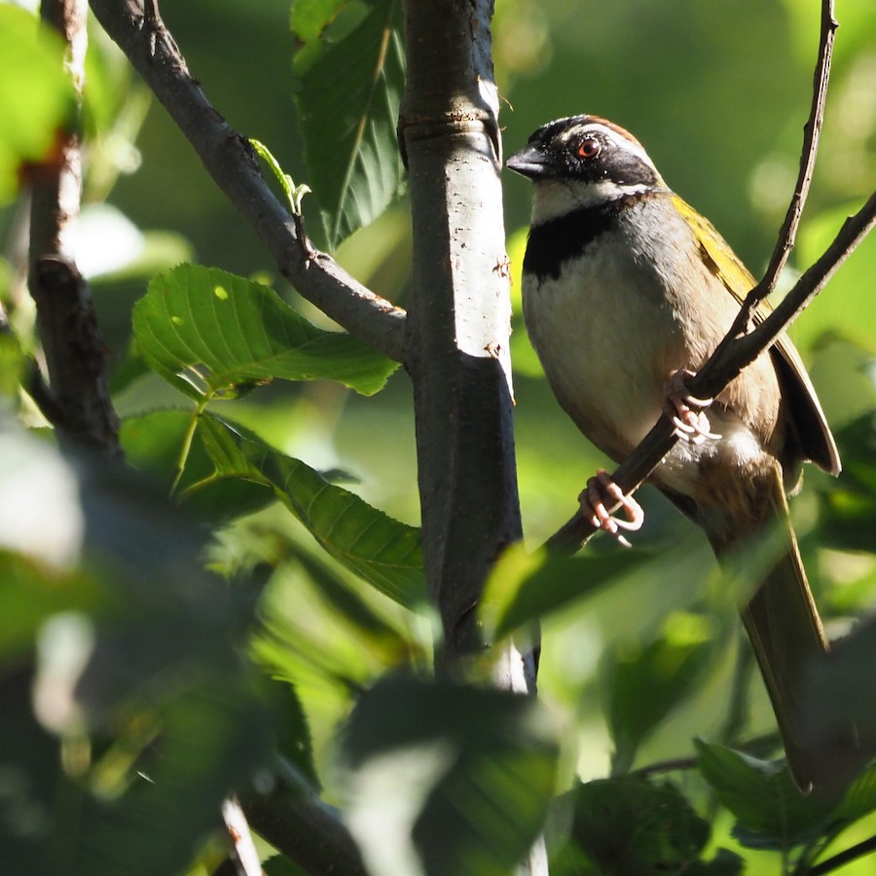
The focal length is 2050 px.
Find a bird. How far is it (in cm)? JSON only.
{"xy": [641, 363], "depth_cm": 54.8}
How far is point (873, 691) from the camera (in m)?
0.274
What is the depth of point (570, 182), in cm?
59.6
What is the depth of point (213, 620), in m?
0.269
